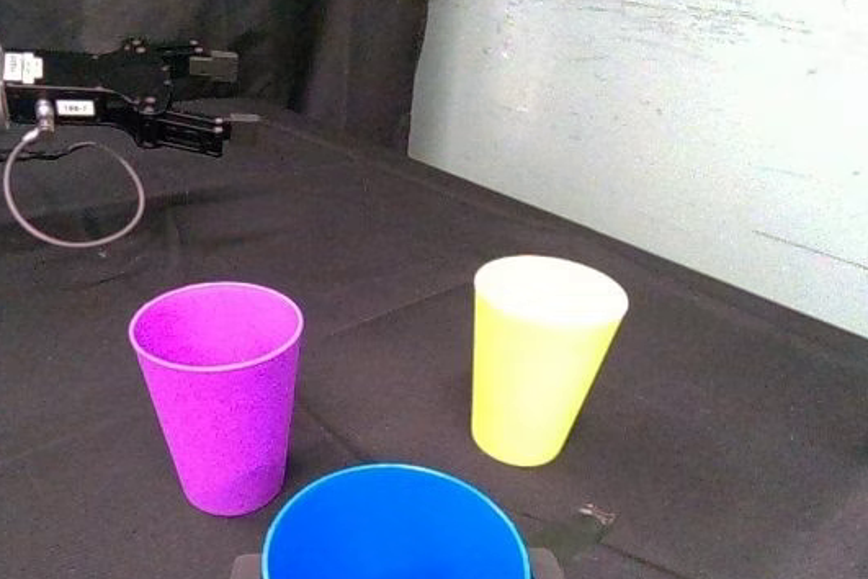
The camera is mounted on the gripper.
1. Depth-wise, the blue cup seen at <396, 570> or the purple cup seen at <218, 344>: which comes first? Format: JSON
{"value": "blue cup"}
